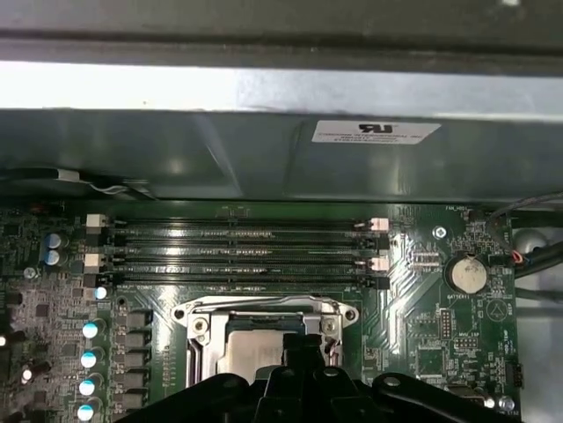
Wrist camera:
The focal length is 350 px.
1. Trading the positions of the coin battery at (x=464, y=273) and the cpu, which of them, the coin battery at (x=464, y=273) or the cpu, moves to the left?
The coin battery.
2. Seen from the camera, is the motion right or left when the hand shifts sideways from where the coin battery at (x=464, y=273) is to where the cpu is?
Left.
3. Suppose the picture is drawn on a screen starting at its bottom row. Which shows up first, the cpu or the coin battery at (x=464, y=273)?
The cpu.
